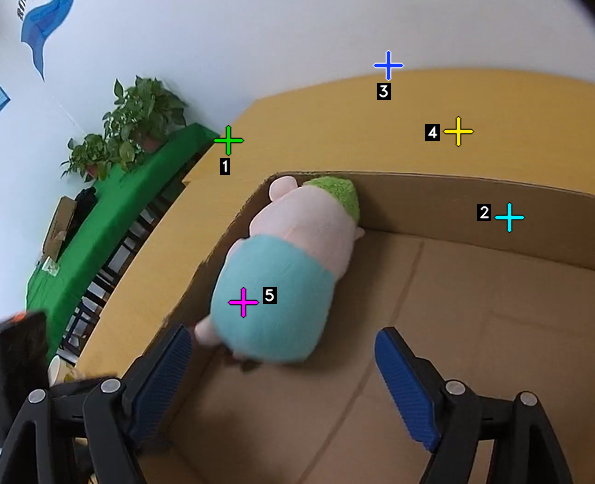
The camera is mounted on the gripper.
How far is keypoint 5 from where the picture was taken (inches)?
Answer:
8.8 inches
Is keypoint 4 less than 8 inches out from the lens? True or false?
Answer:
false
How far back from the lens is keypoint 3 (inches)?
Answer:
23.8 inches
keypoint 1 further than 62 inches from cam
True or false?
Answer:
false
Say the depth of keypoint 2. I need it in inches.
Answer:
7.9 inches
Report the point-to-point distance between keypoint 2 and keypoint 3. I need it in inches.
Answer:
23.4 inches
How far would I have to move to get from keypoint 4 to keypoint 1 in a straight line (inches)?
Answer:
22.3 inches
